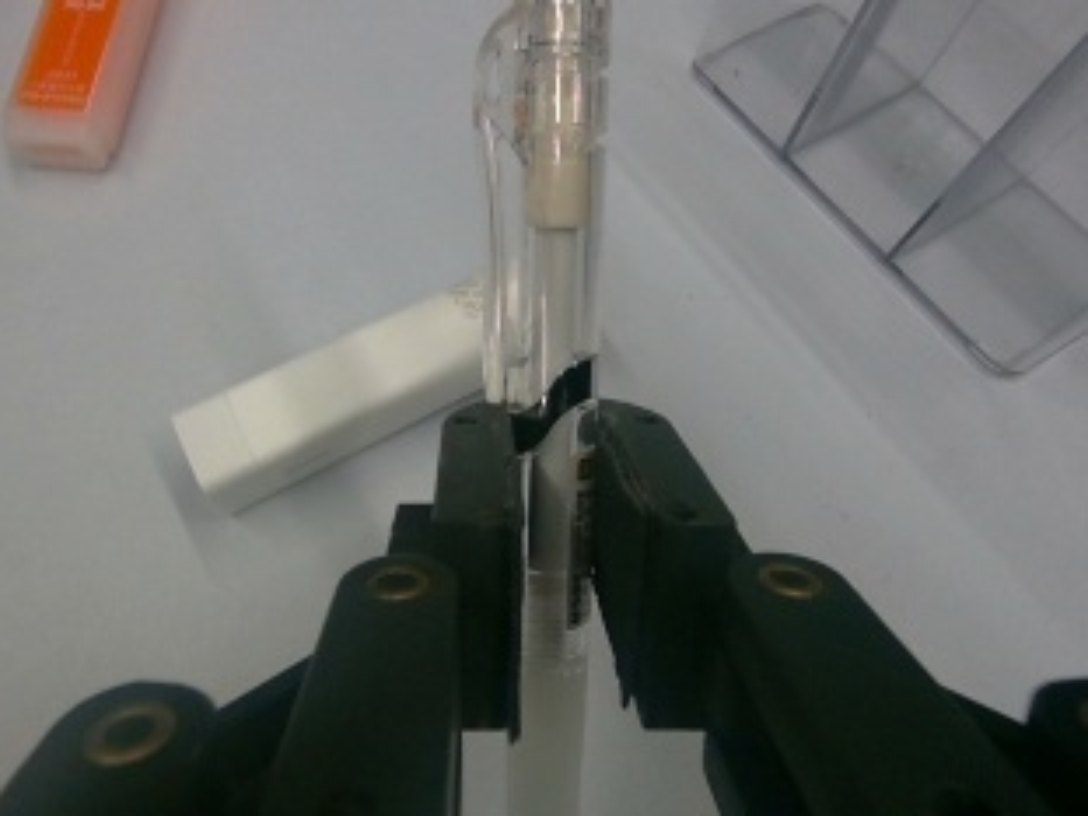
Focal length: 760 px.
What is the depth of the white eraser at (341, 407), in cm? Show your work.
True size ≈ 2.2 cm
Endpoints: (315, 351), (359, 446)
Size in pixels = √((359 − 315)² + (446 − 351)²) = 105 px
Depth = focal length × true size / size in pixels = 760 × 2.2 / 105 = 15.9 cm
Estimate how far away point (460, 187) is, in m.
0.204
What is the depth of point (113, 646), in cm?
15.4
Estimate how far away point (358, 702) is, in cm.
5.6
